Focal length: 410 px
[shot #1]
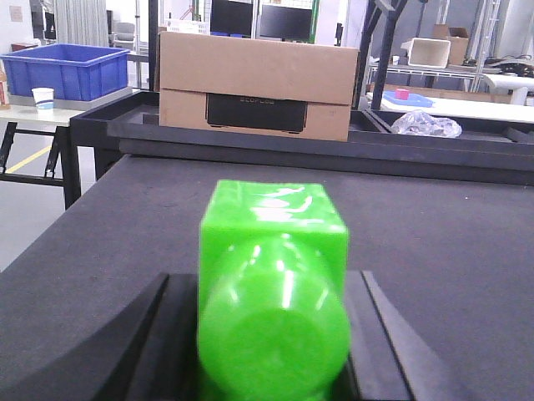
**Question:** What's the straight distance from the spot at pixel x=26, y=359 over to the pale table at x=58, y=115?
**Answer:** 1134 mm.

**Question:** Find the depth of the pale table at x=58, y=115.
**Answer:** 1378 mm.

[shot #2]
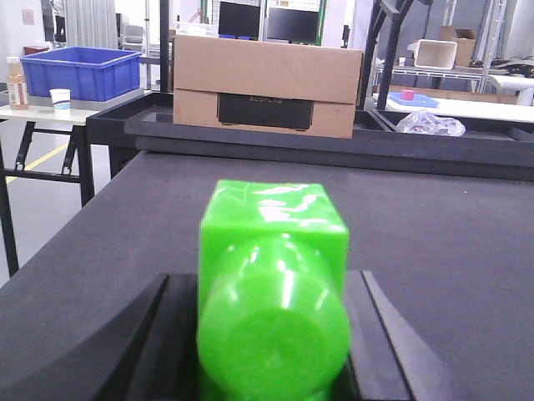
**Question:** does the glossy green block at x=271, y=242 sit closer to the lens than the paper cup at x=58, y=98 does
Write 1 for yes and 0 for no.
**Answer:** 1

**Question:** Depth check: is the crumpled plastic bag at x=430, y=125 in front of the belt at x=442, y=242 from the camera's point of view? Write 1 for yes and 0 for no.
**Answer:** 0

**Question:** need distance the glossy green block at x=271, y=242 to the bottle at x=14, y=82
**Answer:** 1620 mm.

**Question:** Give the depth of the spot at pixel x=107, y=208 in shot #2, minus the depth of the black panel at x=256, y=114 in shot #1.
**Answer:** -229 mm.

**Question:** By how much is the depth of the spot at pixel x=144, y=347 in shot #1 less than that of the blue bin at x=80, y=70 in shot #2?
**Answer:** 1402 mm.

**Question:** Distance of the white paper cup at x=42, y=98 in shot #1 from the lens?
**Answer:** 1373 mm.

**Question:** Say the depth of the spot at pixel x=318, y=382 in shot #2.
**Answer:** 76 mm.

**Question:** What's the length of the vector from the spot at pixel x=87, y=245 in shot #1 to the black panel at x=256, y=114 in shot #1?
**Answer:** 505 mm.

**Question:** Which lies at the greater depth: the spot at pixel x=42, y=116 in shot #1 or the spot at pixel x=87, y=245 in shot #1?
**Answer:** The spot at pixel x=42, y=116 in shot #1.

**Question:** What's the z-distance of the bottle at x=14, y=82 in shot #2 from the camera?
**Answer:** 1430 mm.

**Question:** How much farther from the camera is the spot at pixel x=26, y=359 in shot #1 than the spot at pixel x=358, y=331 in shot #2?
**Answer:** 316 mm.

